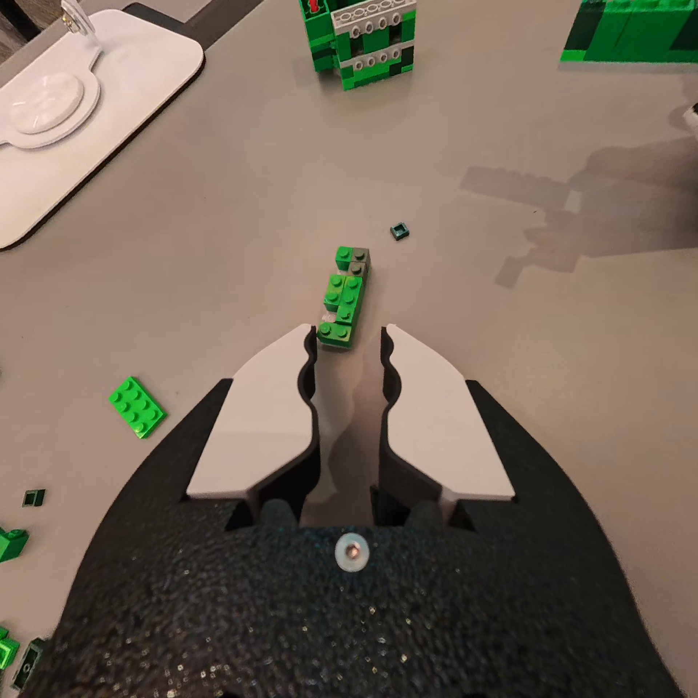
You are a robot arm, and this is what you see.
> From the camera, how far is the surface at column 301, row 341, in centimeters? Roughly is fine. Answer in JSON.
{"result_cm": 11}
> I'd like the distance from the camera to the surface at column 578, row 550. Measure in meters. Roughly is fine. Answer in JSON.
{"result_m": 0.05}
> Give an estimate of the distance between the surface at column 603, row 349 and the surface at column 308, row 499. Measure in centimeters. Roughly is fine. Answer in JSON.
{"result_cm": 15}
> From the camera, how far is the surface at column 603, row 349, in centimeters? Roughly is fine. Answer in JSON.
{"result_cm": 13}
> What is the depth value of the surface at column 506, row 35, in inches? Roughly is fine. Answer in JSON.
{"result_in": 8}
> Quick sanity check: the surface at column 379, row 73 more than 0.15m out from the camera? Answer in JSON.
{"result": true}
